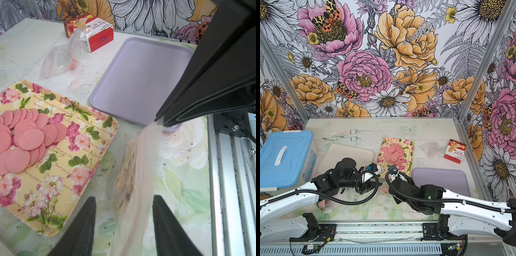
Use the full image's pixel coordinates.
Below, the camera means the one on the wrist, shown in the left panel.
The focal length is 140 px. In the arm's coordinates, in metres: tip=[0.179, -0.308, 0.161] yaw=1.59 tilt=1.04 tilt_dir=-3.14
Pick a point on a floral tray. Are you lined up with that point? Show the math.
Floral tray: pixel (57, 177)
Going straight down, the gripper lands at: (124, 215)
Offset right in the image ≈ -0.118 m
Offset up in the image ≈ 0.055 m
Image right, in the arm's axes = (cos(yaw), sin(yaw)) = (cos(1.59), sin(1.59)) = (-0.019, 1.000)
Image up, in the arm's axes = (-sin(yaw), cos(yaw)) = (-1.000, -0.019)
Move = offset right × image right + offset up × image up = -0.118 × (-0.019, 1.000) + 0.055 × (-1.000, -0.019) = (-0.053, -0.119) m
New position = tip + move = (0.179, -0.308) + (-0.053, -0.119) = (0.126, -0.427) m
Distance to move = √((-0.053)² + (-0.119)²) = 0.130 m
Lined up (within 0.02 m)? 0.130 ≥ 0.02, so no
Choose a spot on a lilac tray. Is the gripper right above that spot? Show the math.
Lilac tray: pixel (138, 77)
Going straight down, the gripper lands at: (124, 215)
Offset right in the image ≈ 0.038 m
Offset up in the image ≈ 0.306 m
Image right, in the arm's axes = (cos(yaw), sin(yaw)) = (cos(1.59), sin(1.59)) = (-0.019, 1.000)
Image up, in the arm's axes = (-sin(yaw), cos(yaw)) = (-1.000, -0.019)
Move = offset right × image right + offset up × image up = 0.038 × (-0.019, 1.000) + 0.306 × (-1.000, -0.019) = (-0.307, 0.032) m
New position = tip + move = (0.179, -0.308) + (-0.307, 0.032) = (-0.128, -0.276) m
Distance to move = √((-0.307)² + 0.032²) = 0.309 m
Lined up (within 0.02 m)? 0.309 ≥ 0.02, so no
